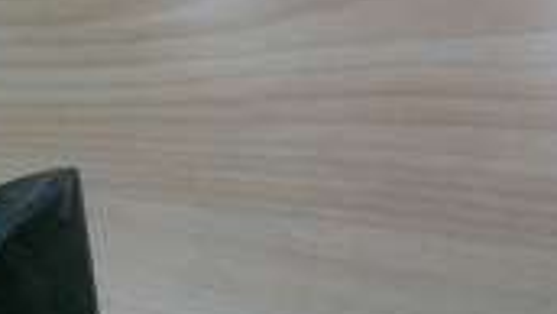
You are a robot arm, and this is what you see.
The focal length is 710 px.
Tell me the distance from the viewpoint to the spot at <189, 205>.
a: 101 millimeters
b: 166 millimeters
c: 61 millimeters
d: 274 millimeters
b
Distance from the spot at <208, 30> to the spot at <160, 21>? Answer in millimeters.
18 millimeters
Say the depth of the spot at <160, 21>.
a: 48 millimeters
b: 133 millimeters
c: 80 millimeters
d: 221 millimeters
d
